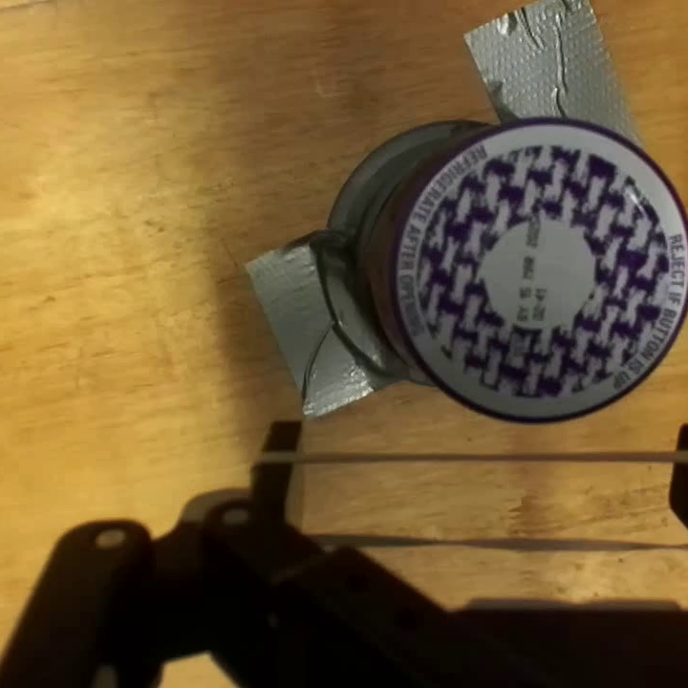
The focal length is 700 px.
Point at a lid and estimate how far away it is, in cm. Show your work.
Pixel: (544, 268)
Edge pixels: (433, 381), (652, 162)
Span in pixels = √((652 − 433)² + (381 − 162)²) = 310 px
Real span ≈ 6.4 cm
Depth = focal length × real span / span in pixels = 700 × 6.4 / 310 = 14.5 cm
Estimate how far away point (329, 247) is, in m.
0.279
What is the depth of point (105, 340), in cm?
28.9
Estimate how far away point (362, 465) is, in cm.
29.8
